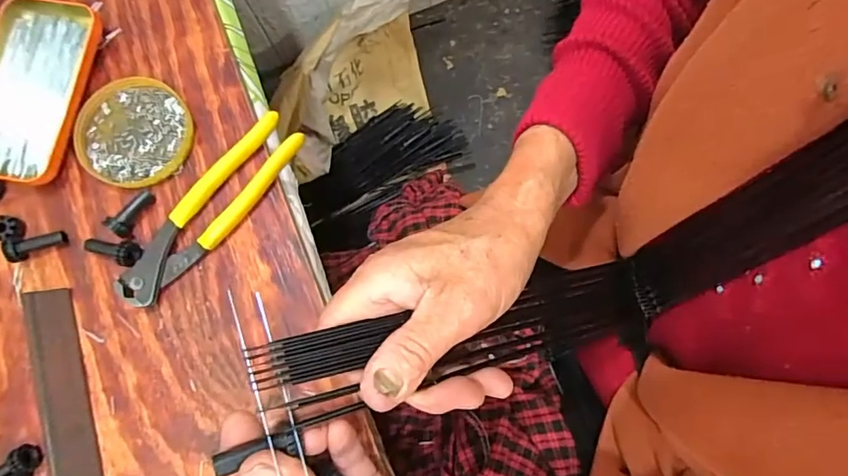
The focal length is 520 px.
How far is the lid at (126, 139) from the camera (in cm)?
38.7
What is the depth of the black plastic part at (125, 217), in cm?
37.4
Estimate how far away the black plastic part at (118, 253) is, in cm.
36.6
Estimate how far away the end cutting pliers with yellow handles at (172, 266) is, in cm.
37.1
